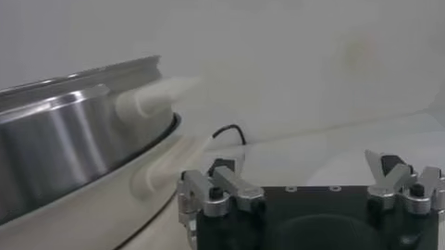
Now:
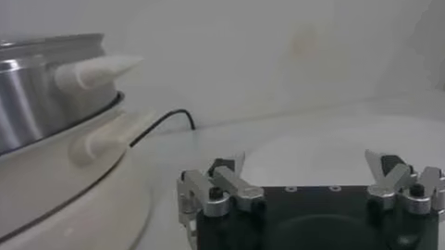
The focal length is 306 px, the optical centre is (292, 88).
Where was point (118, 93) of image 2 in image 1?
[175, 116]
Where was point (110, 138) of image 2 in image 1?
[171, 169]
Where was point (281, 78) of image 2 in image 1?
[335, 90]
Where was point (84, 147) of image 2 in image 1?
[145, 179]
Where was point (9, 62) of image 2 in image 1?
[74, 94]
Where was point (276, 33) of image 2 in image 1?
[328, 43]
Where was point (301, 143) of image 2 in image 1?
[363, 163]
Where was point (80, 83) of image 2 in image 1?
[139, 112]
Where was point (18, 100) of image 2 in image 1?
[83, 133]
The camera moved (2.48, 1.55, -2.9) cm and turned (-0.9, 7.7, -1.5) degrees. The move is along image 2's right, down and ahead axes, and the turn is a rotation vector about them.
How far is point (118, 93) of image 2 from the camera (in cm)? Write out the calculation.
Same point in image 1: (175, 116)
Lens distortion: small
Without the rotation = (175, 116) rotated by (0.9, -7.7, 1.5) degrees = (124, 109)
Parallax in y = 109 - 93 = 16 px
Pixels from centre = 109 - 88 = 21 px
Depth = (focal length * move down - pixels from centre * move ahead) / parallax = (306 * 1.55 - 21 * (-2.9)) / 16 = (474.3 - (-60.9)) / 16 = 535.2 / 16 = 33.5 cm
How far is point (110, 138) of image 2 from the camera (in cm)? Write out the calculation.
Same point in image 1: (171, 169)
Lens distortion: small
Without the rotation = (171, 169) rotated by (0.9, -7.7, 1.5) degrees = (119, 165)
Parallax in y = 165 - 138 = 27 px
Pixels from centre = 165 - 88 = 77 px
Depth = (focal length * move down - pixels from centre * move ahead) / parallax = (306 * 1.55 - 77 * (-2.9)) / 27 = (474.3 - (-223.3)) / 27 = 697.6 / 27 = 25.8 cm
